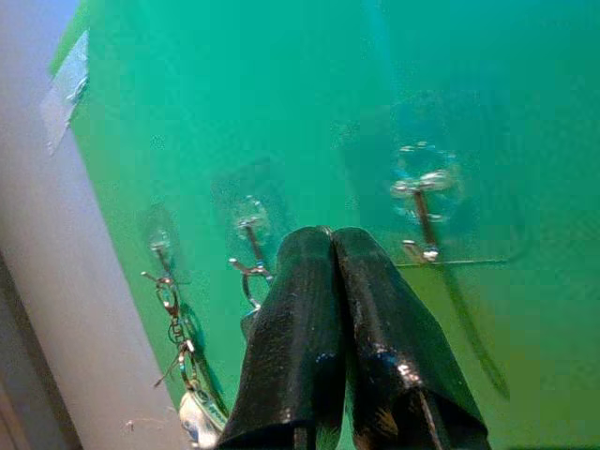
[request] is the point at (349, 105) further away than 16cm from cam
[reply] no
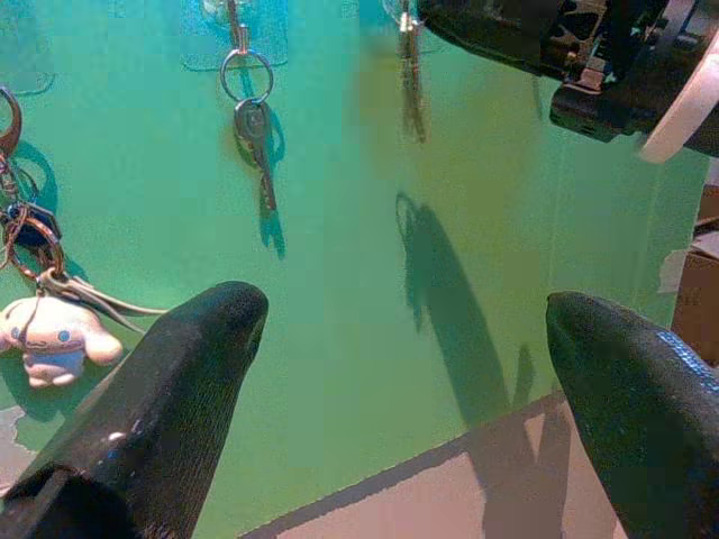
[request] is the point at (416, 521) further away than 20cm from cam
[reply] yes
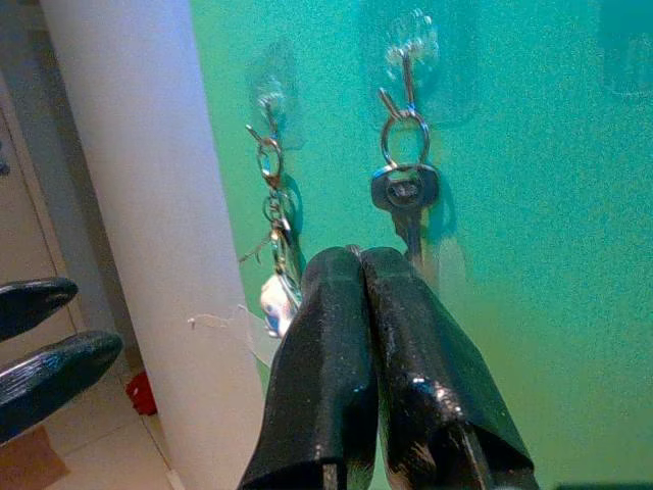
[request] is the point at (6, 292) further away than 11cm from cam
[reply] yes
